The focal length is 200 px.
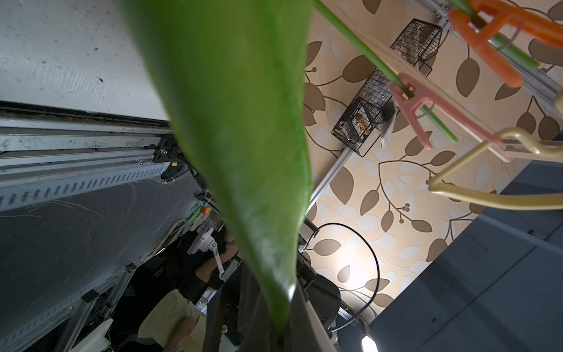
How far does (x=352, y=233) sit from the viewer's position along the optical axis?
82.0cm

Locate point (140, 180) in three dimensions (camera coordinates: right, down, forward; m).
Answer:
(-0.321, 0.010, 0.447)

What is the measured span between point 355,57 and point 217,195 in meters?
0.832

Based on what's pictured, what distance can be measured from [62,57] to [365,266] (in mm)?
965

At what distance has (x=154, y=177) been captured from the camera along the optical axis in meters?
0.490

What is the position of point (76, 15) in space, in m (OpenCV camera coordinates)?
(-0.212, -0.155, 0.203)

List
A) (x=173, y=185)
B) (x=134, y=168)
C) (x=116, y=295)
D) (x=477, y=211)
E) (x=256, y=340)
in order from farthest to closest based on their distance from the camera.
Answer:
1. (x=477, y=211)
2. (x=116, y=295)
3. (x=173, y=185)
4. (x=134, y=168)
5. (x=256, y=340)

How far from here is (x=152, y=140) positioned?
1.337 ft

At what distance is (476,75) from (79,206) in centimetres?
114.0

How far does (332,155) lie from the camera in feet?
2.593

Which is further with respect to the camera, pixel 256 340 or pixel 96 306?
pixel 96 306

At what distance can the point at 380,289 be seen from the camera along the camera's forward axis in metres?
0.813

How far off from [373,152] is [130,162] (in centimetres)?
76.1

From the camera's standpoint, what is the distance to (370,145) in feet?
2.443

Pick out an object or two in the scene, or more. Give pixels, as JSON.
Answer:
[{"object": "pink clip", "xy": [409, 97]}, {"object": "orange clip", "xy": [487, 33]}, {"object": "broad leaf", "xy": [238, 122]}]

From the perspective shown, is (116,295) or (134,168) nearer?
(134,168)

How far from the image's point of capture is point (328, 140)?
785mm

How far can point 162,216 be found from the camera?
66.3 centimetres
